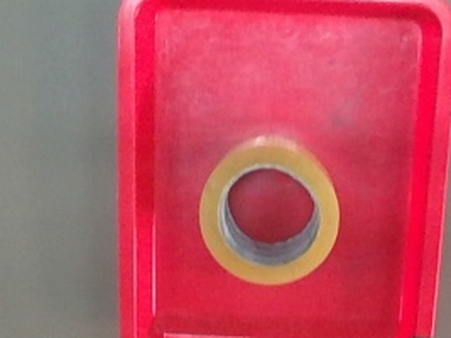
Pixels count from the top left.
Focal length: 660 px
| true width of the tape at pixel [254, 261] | 10.8cm |
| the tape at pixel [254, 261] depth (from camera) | 52.1cm |
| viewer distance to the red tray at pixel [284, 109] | 54.5cm |
